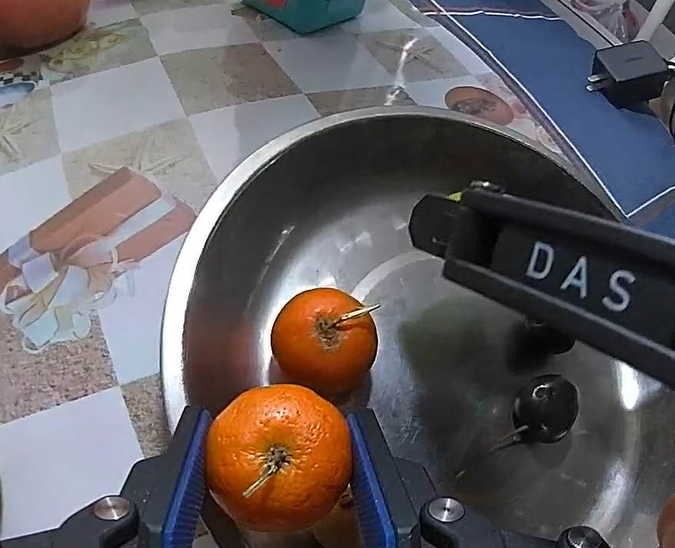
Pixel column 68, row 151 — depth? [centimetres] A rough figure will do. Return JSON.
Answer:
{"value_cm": 20}
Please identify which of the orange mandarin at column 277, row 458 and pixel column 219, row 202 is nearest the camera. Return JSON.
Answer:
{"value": "orange mandarin at column 277, row 458"}
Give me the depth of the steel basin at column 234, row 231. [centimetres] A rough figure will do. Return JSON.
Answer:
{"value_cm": 17}
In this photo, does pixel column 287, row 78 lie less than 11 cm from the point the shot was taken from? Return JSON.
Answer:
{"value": false}
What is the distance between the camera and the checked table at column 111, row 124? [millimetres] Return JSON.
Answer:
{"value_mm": 212}
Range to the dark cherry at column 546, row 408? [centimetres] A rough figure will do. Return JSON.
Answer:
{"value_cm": 17}
